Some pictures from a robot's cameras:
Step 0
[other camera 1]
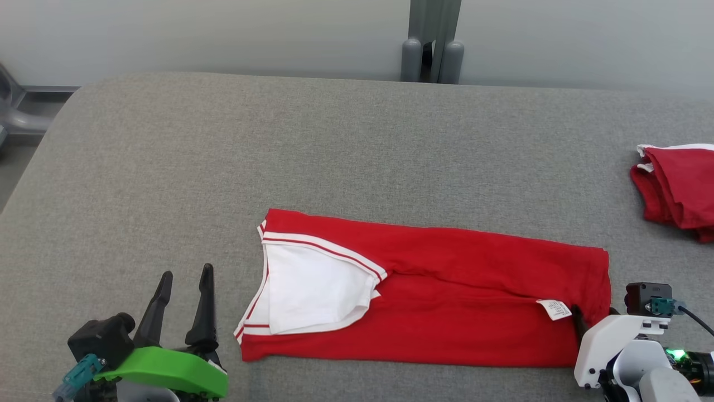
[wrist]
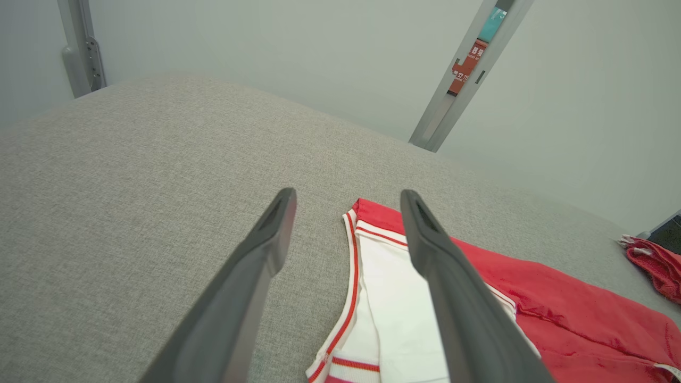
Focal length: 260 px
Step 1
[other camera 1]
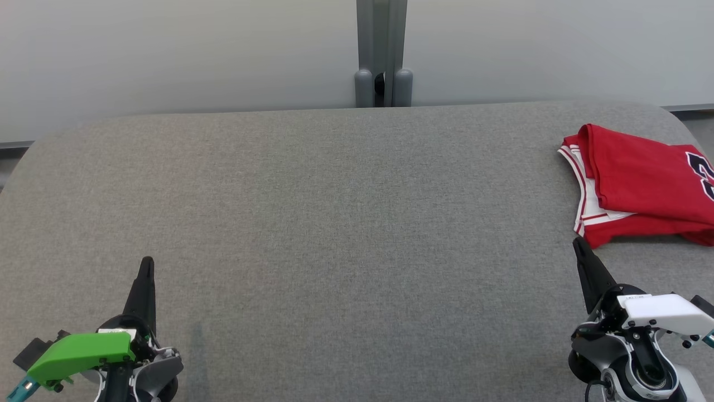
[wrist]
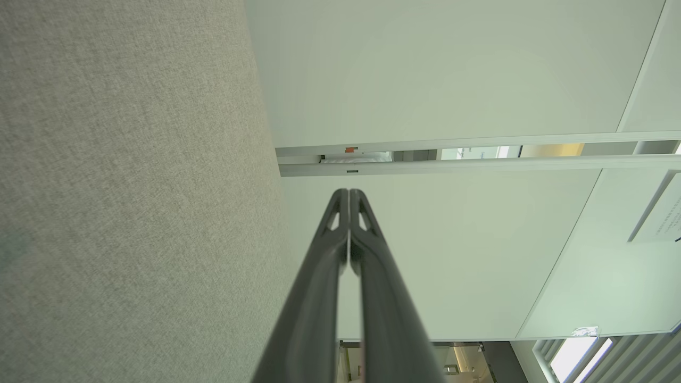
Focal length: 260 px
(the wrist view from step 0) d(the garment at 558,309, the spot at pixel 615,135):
0.780m.
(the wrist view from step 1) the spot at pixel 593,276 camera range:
0.953m.
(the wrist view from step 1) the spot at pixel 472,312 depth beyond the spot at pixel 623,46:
0.474m.
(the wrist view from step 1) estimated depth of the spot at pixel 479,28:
0.598m.
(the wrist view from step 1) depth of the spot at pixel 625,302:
1.030m.
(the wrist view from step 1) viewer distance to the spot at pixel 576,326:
1.099m.
